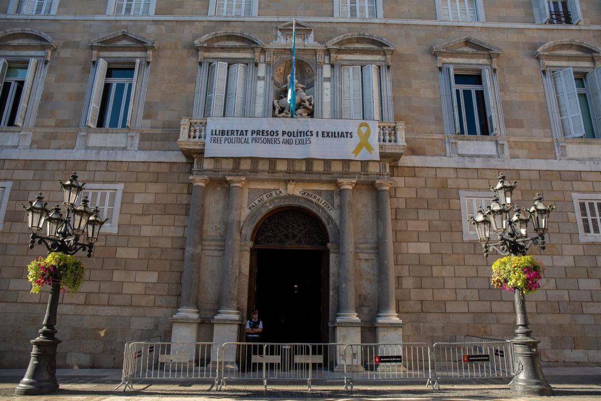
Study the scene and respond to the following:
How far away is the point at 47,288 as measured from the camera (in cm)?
1362

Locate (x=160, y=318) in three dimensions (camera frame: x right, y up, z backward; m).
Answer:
(-4.43, -3.74, -13.42)

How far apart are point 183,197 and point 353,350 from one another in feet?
24.4

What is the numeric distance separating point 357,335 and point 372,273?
2.04m

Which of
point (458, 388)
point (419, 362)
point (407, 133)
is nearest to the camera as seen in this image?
point (458, 388)

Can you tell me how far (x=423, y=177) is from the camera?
14.9m

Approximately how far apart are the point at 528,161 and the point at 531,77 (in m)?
3.55

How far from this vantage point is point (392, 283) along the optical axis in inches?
517

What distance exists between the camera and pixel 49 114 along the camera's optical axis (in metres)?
15.6

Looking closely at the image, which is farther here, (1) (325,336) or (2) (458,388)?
(1) (325,336)

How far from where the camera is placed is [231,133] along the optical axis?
13992 millimetres

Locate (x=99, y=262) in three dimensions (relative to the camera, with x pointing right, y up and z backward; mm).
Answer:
(-6588, -2038, -13938)

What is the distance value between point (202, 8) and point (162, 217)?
28.9 ft

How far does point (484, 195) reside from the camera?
48.1 ft

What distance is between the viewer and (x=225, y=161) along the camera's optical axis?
14.0 metres

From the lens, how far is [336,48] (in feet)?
52.7

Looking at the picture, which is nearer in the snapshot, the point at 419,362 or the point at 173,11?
the point at 419,362

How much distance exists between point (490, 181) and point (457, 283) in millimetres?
3838

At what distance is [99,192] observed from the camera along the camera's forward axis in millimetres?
14633

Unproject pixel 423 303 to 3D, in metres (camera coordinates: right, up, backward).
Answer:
(3.94, -3.31, -13.62)

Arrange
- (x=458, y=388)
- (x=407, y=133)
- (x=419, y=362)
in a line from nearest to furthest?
(x=458, y=388) → (x=419, y=362) → (x=407, y=133)

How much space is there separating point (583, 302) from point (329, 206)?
8.82 metres
